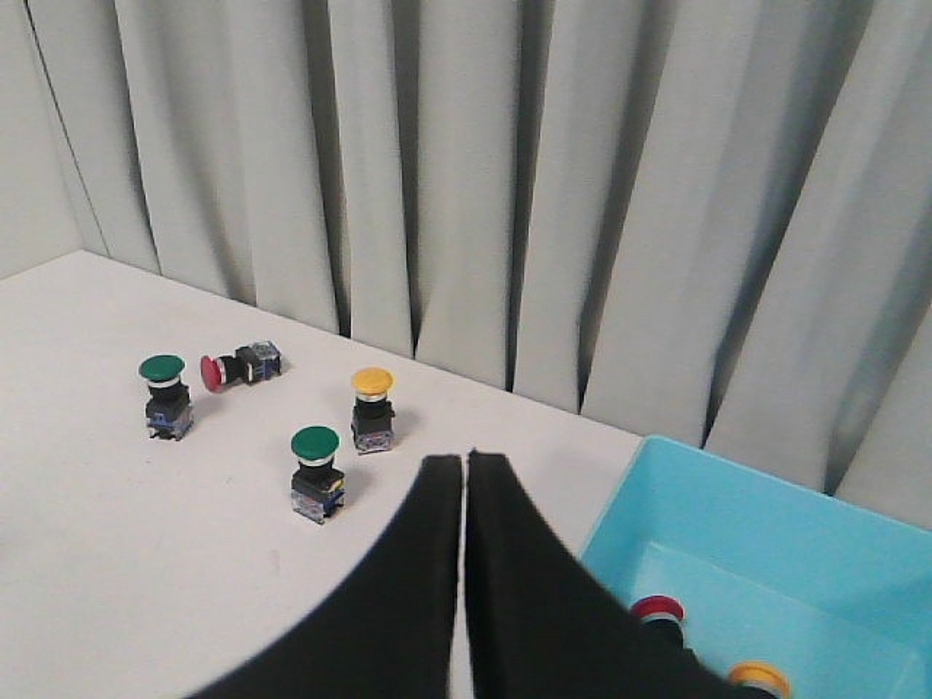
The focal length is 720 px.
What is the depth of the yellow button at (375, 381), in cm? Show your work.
True size ≈ 3.6 cm
Edge pixels: (353, 381), (392, 381)
Apparent size = 392 - 353 = 39 px
Depth = focal length · true size / apparent size = 720 · 3.6 / 39 = 66.5 cm
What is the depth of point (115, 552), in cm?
57.2
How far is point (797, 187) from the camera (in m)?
0.57
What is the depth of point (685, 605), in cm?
55.4
